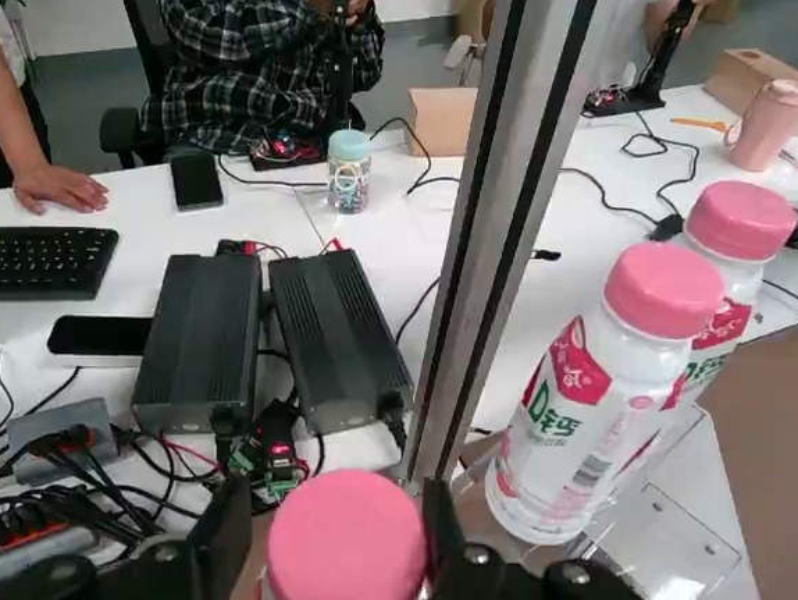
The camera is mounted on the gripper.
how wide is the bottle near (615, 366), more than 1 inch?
Yes.
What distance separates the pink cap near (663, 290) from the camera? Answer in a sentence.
The pink cap near (663, 290) sits about 7.8 inches away.
